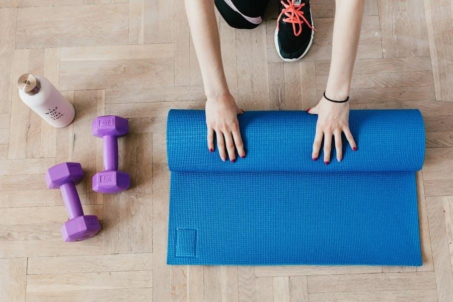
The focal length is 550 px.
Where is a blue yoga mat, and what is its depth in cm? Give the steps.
Location: (296, 192)
Opposite edges: (171, 196), (414, 188)
Apparent size = √((414 − 171)² + (196 − 188)²) = 243 px
True size ≈ 58.6 cm
Distance from the camera = focal length × true size ÷ apparent size = 550 × 58.6 ÷ 243 = 132.6 cm
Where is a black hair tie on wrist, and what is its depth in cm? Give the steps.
Location: (336, 101)
Opposite edges: (324, 97), (347, 100)
Apparent size = √((347 − 324)² + (100 − 97)²) = 23 px
True size ≈ 5.2 cm
Distance from the camera = focal length × true size ÷ apparent size = 550 × 5.2 ÷ 23 = 124.3 cm
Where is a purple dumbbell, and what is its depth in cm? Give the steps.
Location: (72, 202)
Opposite edges: (60, 163), (84, 239)
Apparent size = √((84 − 60)² + (239 − 163)²) = 80 px
True size ≈ 19.0 cm
Distance from the camera = focal length × true size ÷ apparent size = 550 × 19.0 ÷ 80 = 130.6 cm
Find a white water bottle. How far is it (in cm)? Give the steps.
Location: (45, 100)
Opposite edges: (19, 77), (70, 123)
Apparent size = √((70 − 19)² + (123 − 77)²) = 69 px
True size ≈ 16.2 cm
Distance from the camera = focal length × true size ÷ apparent size = 550 × 16.2 ÷ 69 = 129.1 cm
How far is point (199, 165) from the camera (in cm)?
129.1
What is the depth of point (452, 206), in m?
1.361
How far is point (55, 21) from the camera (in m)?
1.498
